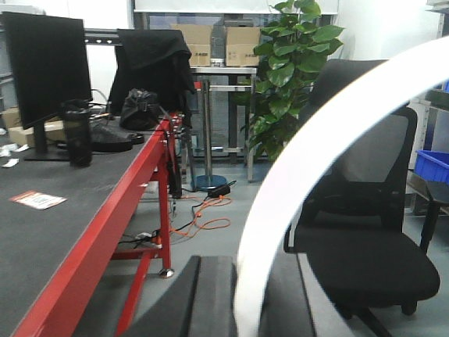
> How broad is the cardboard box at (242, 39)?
20 cm.
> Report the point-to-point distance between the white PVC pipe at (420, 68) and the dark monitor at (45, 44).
133 cm.
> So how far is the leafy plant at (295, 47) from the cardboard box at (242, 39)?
39 cm.
